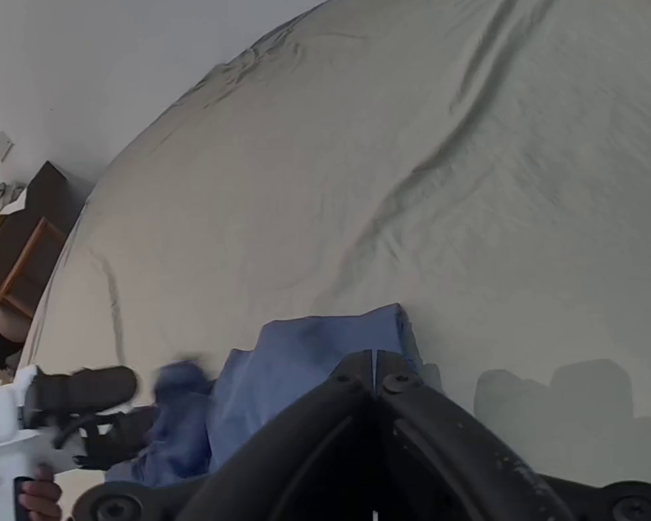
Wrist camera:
Which one is closer to the lens, the spot at pixel (423, 208) or the spot at pixel (365, 30), in this image?
The spot at pixel (423, 208).
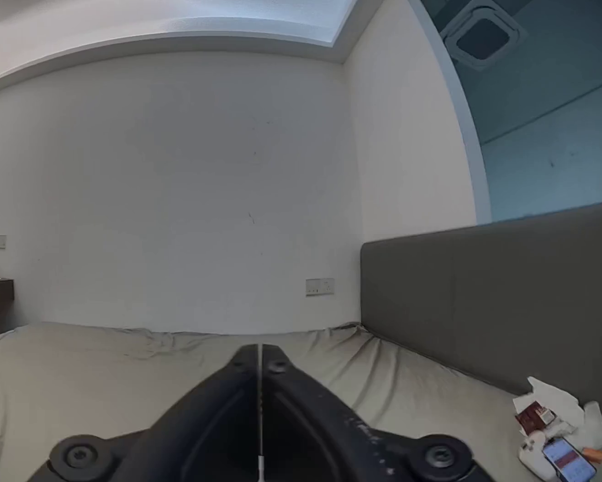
Which one is closer to the lens, the spot at pixel (448, 114) or the spot at pixel (51, 287), in this image?
The spot at pixel (448, 114).
